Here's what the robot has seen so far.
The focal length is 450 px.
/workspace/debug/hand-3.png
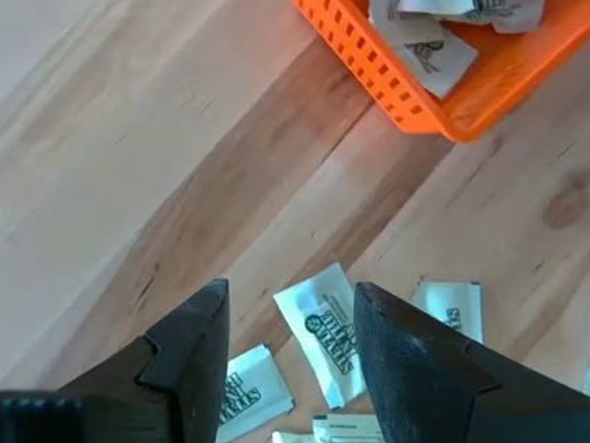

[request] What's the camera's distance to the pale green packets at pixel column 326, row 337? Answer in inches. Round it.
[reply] 8 inches
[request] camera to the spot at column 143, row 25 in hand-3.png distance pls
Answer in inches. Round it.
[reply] 8 inches
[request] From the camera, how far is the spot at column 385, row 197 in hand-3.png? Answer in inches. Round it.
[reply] 9 inches
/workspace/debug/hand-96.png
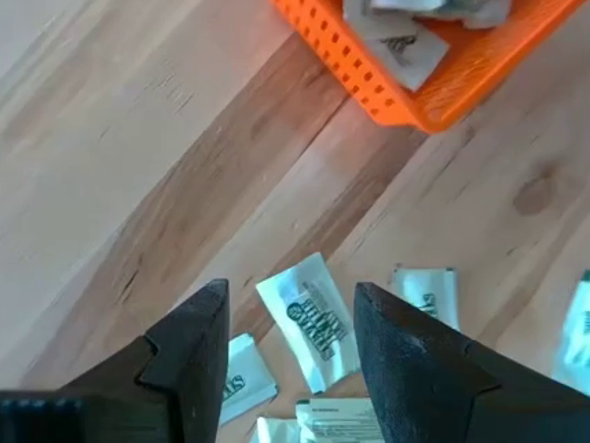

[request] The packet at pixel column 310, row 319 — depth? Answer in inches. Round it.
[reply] 9 inches
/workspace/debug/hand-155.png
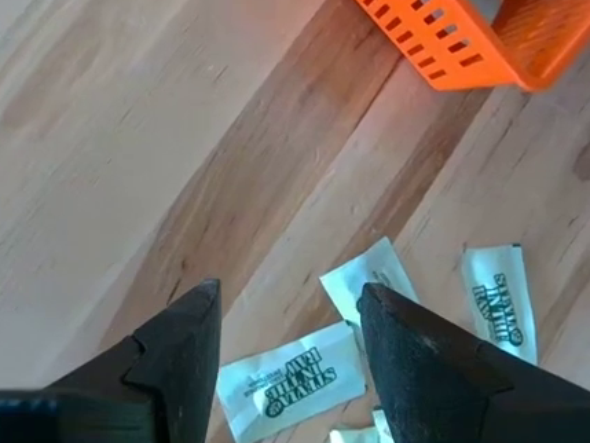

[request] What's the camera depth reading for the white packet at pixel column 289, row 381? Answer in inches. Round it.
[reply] 7 inches
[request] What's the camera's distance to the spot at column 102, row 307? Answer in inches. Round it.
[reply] 7 inches
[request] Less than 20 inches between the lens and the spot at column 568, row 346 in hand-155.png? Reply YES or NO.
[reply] YES
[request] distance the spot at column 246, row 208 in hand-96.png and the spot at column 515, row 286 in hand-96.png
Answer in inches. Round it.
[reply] 6 inches
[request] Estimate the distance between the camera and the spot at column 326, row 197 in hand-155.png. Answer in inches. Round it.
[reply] 8 inches
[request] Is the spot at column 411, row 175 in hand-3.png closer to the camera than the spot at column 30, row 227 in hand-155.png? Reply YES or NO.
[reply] NO
